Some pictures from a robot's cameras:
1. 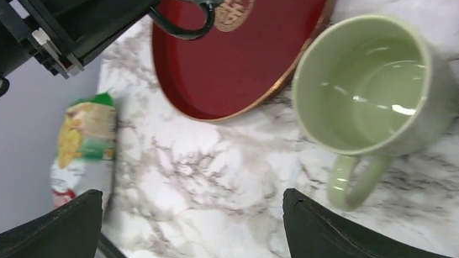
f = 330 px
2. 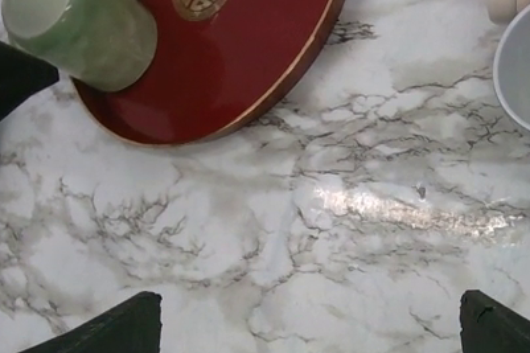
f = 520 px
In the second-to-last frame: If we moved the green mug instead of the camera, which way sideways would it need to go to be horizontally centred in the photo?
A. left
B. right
A

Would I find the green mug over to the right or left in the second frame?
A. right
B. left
B

